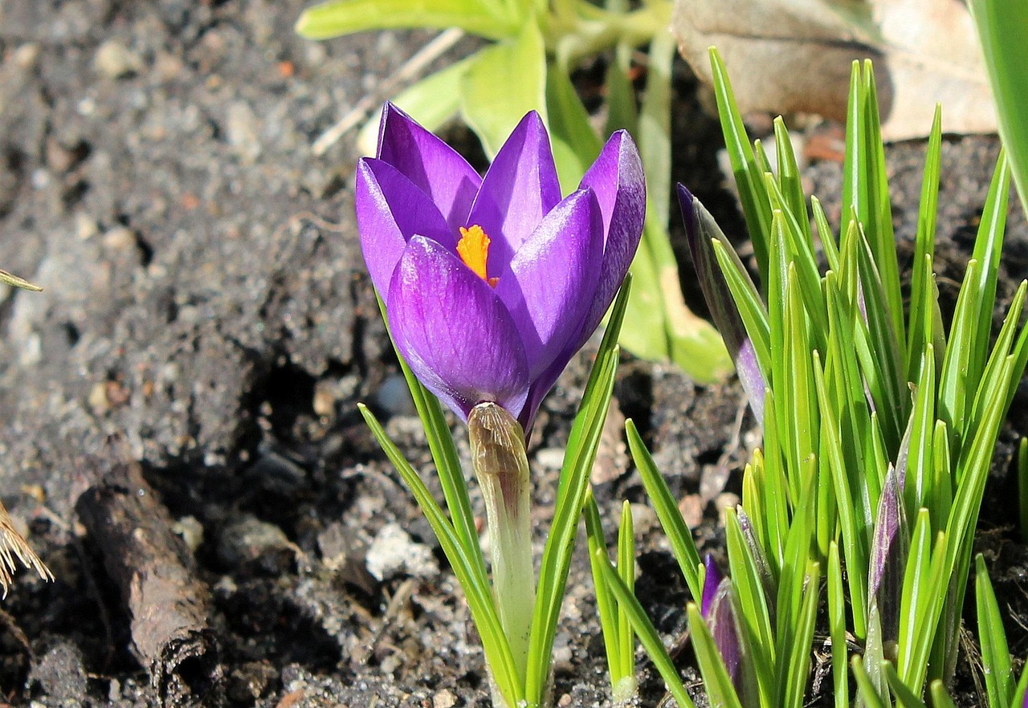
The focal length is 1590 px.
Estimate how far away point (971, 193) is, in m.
0.32
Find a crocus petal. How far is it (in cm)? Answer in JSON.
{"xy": [617, 217], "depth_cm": 19.9}
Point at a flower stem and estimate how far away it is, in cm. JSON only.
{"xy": [507, 520], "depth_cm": 21.7}
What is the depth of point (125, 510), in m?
0.27
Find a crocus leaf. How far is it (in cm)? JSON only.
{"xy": [571, 499], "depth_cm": 21.2}
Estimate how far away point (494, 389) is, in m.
0.20
